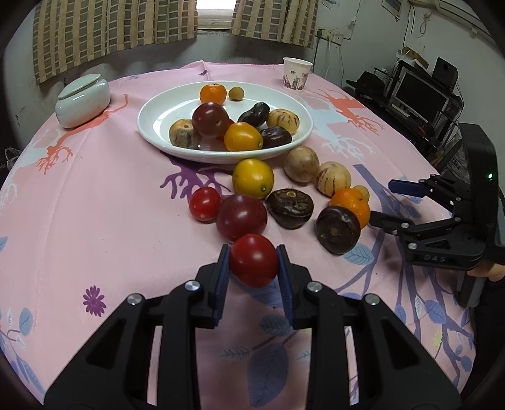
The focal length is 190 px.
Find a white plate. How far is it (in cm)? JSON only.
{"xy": [177, 103], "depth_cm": 28.8}
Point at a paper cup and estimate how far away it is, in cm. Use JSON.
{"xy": [297, 68], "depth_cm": 36.4}
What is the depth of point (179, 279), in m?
0.131
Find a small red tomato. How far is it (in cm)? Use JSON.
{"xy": [253, 255], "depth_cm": 10.3}
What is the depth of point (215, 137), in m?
0.195
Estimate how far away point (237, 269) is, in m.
0.105
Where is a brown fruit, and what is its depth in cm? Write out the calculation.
Location: (302, 161)
Endpoints: (297, 182), (306, 147)
Apparent span = sqrt((306 - 297)^2 + (182 - 147)^2) = 36 px
True span ≈ 3.9 cm
Distance = focal length * true span / apparent span = 190 * 3.9 / 36 = 20.6 cm
